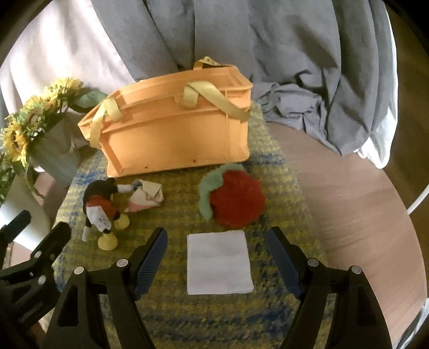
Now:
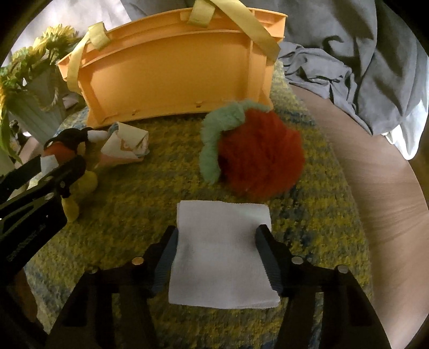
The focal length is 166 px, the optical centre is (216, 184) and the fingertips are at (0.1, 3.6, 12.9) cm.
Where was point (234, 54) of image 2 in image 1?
[216, 121]
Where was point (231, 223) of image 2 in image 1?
[221, 244]
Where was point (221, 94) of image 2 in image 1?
[210, 152]
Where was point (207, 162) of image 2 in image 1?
[204, 208]
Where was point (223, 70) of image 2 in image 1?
[210, 134]
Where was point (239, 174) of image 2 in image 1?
[223, 214]
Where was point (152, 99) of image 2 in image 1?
[159, 157]
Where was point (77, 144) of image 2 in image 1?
[109, 195]
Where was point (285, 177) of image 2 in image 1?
[251, 213]
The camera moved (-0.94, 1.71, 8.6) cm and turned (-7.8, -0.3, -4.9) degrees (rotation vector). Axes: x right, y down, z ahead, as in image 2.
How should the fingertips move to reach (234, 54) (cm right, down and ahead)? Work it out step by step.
Same point in image 1: (216, 121)
Lens distortion: too large to triangulate
Depth by eye ≈ 13.8 cm
Right of the camera ≈ 2.0 cm
Down from the camera ≈ -14.1 cm
Offset = (right, down, depth) − fingertips = (2.0, -14.1, 13.8) − (0.1, 3.6, 12.9) = (1.9, -17.7, 0.9) cm
If I closed now, would that point be between the fingertips? no
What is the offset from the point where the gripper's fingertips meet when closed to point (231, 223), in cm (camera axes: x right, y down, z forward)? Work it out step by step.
Same point in image 1: (221, 244)
Lens distortion: small
Corrected for the turn = (221, 244) rotated by (7.8, 0.3, 4.9) degrees = (218, 220)
Parallax in x = 218 − 231 = -13 px
Pixels from centre = 218 − 216 = 2 px
Depth = (focal length × move right − pixels from centre × move ahead) / parallax = (166 × (-0.94) − 2 × 8.6) / (-13) = (-156.04 − 17.2) / (-13) = -173.24 / (-13) = 13.3 cm
Right of the camera = (x − centre x) × depth / focal length = (231 − 216) × 13.3 / 166 = 1.2 cm
Down from the camera = (y − centre y) × depth / focal length = (223 − 184) × 13.3 / 166 = 3.1 cm
Offset = (right, down, depth) − fingertips = (1.2, 3.1, 13.3) − (0.1, 3.6, 12.9) = (1.1, -0.5, 0.4) cm
If I closed now, would that point be between the fingertips? yes
